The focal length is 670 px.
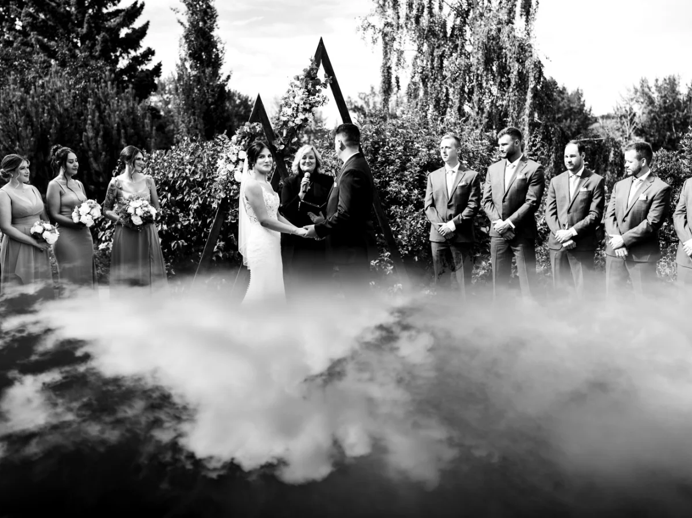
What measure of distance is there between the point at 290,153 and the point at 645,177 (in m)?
4.06

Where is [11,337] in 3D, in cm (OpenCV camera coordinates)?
(-56, 13, 112)

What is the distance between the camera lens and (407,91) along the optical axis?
23565mm

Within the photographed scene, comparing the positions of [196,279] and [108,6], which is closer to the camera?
[196,279]

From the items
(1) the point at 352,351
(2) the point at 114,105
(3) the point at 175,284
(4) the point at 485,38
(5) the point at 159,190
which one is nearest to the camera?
(1) the point at 352,351

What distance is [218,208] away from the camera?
8.79 meters

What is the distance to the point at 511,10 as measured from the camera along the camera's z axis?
853 inches

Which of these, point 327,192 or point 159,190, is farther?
point 159,190

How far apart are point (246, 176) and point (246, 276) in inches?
39.8

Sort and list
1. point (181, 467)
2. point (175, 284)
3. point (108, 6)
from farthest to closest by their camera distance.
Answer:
point (108, 6) > point (175, 284) > point (181, 467)

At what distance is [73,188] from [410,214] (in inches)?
183

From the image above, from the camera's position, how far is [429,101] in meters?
22.6

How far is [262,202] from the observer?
6370 millimetres

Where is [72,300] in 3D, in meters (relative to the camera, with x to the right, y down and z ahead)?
(-0.54, 0.08, 1.33)

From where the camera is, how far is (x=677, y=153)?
1593 cm

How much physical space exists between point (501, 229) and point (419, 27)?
57.3 ft

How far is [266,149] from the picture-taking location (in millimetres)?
6507

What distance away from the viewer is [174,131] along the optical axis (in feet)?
131

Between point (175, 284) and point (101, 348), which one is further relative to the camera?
point (175, 284)

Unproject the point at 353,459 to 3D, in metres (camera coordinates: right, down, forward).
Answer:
(0.01, 0.25, 0.85)

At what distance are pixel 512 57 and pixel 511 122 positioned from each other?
203 cm

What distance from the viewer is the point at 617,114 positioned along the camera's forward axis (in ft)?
125

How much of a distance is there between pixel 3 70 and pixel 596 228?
108 ft
